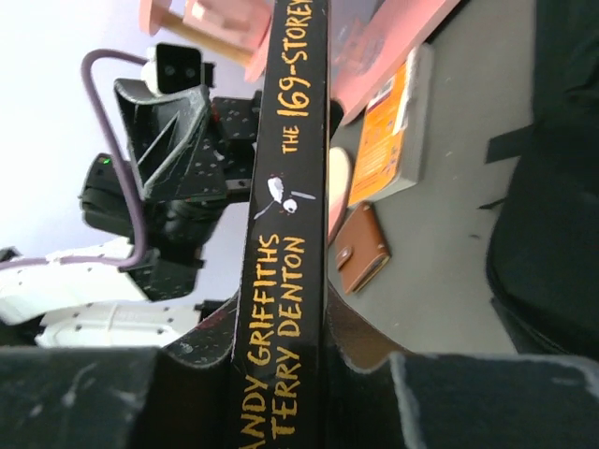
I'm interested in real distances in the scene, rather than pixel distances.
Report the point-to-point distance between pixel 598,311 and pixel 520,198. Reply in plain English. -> As the crow flies, pixel 598,311 to pixel 520,198 is 9.0 cm.
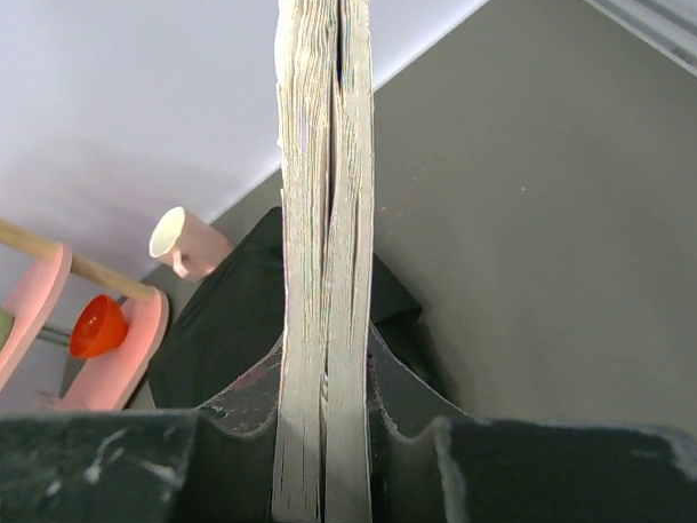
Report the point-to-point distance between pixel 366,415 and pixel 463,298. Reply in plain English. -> As the crow flies, pixel 366,415 to pixel 463,298 is 37.5 cm.
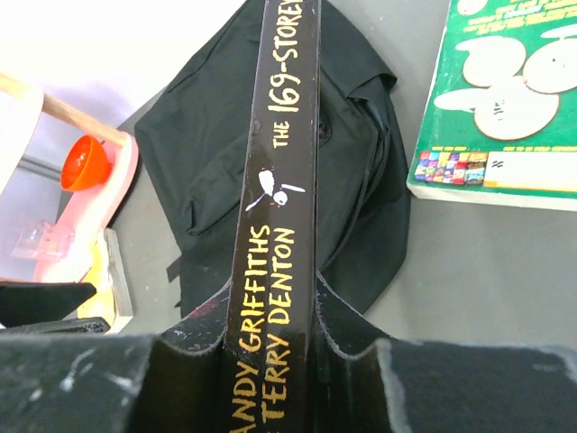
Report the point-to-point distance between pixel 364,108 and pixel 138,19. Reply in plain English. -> As the crow flies, pixel 364,108 to pixel 138,19 is 50.9 cm.
